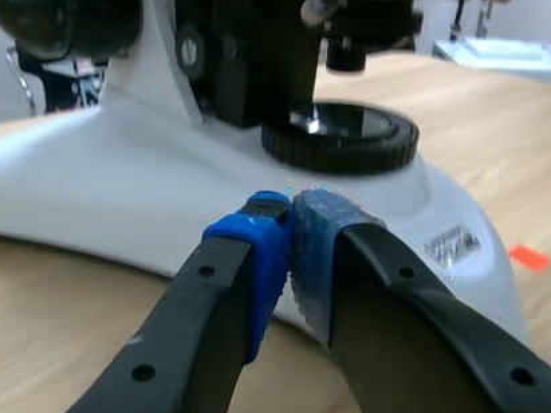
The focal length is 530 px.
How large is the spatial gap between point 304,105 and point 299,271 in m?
0.133

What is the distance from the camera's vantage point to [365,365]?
9.9 centimetres

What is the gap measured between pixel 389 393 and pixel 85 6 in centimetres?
21.1

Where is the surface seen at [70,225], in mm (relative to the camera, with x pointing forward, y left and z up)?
(250, 99, -9)

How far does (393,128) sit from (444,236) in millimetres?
49

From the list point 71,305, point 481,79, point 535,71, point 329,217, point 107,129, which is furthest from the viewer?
point 535,71

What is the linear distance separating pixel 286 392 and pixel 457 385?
5.54 inches

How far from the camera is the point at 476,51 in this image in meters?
1.956

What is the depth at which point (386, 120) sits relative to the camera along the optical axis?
229mm

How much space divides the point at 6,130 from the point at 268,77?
297 millimetres

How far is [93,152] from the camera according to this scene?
0.836 ft

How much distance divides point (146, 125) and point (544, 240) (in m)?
0.240

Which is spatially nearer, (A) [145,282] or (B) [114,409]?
(B) [114,409]

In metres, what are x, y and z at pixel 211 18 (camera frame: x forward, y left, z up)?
(0.229, 0.028, 0.081)

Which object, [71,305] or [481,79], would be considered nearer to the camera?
[71,305]

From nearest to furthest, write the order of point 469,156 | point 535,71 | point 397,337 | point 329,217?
point 397,337
point 329,217
point 469,156
point 535,71

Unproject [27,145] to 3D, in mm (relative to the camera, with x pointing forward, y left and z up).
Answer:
(264, 127, 31)

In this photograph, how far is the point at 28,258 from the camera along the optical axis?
0.887ft

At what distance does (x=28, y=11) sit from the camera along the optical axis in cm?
22.2

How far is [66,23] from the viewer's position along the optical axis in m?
0.228

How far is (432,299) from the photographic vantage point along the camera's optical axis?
0.272 feet

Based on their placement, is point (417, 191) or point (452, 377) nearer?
point (452, 377)

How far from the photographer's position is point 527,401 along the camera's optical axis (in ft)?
0.206
